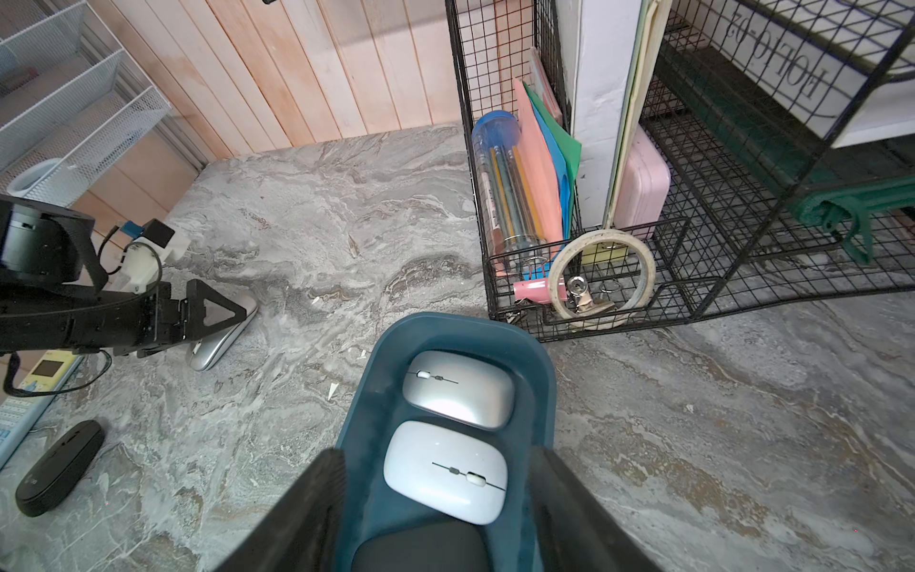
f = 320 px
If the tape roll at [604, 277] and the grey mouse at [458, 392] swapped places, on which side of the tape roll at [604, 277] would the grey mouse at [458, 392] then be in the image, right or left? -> right
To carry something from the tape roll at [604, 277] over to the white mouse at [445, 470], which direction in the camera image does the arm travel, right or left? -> left
